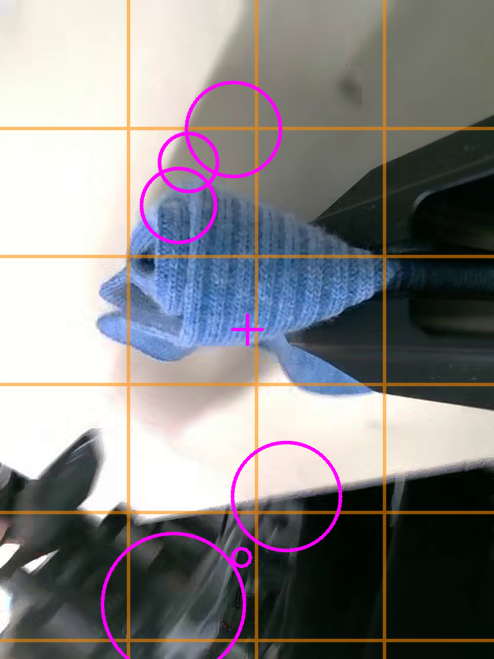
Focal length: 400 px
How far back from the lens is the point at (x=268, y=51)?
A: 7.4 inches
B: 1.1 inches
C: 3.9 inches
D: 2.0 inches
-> C
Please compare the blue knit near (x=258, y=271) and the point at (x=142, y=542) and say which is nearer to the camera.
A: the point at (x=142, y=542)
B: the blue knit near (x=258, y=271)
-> B
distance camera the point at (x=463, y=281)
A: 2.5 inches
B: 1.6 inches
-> A
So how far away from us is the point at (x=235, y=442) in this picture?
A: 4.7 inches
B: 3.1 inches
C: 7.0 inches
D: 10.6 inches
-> D
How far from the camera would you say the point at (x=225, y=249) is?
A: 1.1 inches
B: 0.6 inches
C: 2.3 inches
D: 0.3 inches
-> C
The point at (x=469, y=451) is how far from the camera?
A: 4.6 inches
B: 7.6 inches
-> B
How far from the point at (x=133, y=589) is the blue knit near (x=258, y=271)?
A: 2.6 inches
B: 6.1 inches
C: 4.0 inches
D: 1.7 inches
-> B
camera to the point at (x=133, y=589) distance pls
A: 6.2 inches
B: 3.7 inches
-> A
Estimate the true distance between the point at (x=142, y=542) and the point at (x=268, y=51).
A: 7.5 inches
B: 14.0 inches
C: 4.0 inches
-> A
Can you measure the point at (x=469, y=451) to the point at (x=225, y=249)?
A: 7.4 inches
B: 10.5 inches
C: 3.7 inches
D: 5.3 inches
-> A
